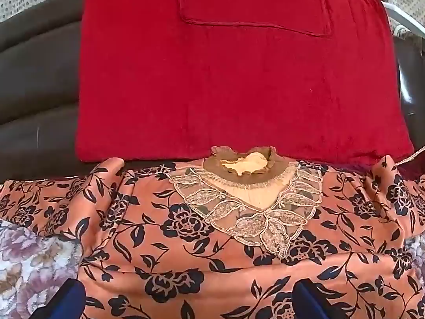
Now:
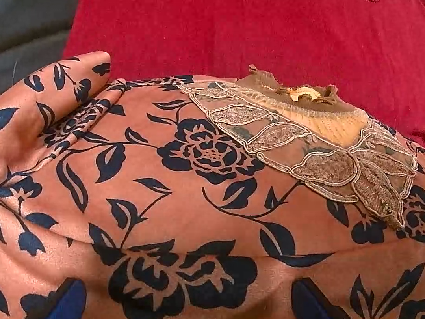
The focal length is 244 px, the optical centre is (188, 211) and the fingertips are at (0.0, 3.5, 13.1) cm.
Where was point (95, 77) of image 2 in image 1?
[117, 178]
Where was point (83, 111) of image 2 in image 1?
[115, 203]
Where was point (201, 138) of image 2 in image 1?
[182, 216]
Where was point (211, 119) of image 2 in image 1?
[187, 202]
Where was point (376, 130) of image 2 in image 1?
[292, 189]
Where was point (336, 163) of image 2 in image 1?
[254, 222]
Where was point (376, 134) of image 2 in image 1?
[289, 195]
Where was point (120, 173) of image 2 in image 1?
[143, 241]
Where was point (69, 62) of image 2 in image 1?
[102, 173]
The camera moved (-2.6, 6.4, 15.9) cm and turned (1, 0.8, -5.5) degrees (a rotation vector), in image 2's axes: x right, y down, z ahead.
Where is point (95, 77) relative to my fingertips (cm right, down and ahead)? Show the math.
Same point in image 1: (117, 178)
Lens distortion: too large to triangulate
Depth by eye ≈ 18.0 cm
Right of the camera ≈ -8.1 cm
Down from the camera ≈ -11.8 cm
From the fingertips = (right, down, depth) - fingertips = (-8.1, -11.8, 18.0) - (0.0, 3.5, 13.1) = (-8.1, -15.3, 4.9) cm
Would the fingertips close on that exact spot? no
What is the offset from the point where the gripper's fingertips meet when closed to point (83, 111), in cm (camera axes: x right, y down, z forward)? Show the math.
Same point in image 1: (115, 203)
Lens distortion: too large to triangulate
Depth by eye ≈ 17.4 cm
Right of the camera ≈ -8.5 cm
Down from the camera ≈ -8.1 cm
From the fingertips = (right, down, depth) - fingertips = (-8.5, -8.1, 17.4) - (0.0, 3.5, 13.1) = (-8.5, -11.6, 4.3) cm
Would the fingertips close on that exact spot? no
